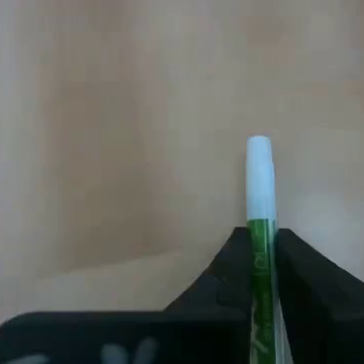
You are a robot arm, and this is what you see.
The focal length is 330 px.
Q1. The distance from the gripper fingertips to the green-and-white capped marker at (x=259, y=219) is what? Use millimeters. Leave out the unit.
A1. 12

